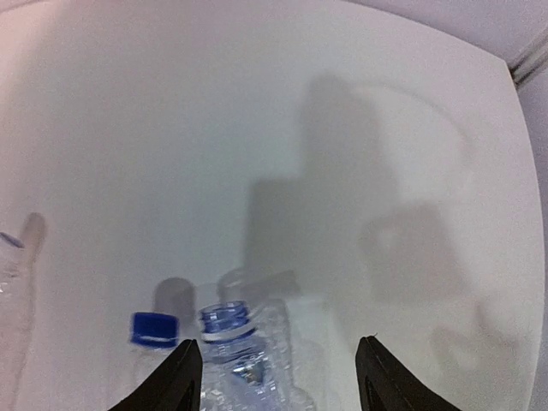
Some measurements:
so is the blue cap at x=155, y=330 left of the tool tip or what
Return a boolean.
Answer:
True
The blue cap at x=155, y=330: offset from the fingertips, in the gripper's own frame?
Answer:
7.3 cm left; 4.6 cm down; 4.6 cm forward
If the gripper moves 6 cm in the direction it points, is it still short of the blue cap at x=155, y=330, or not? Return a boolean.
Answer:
False
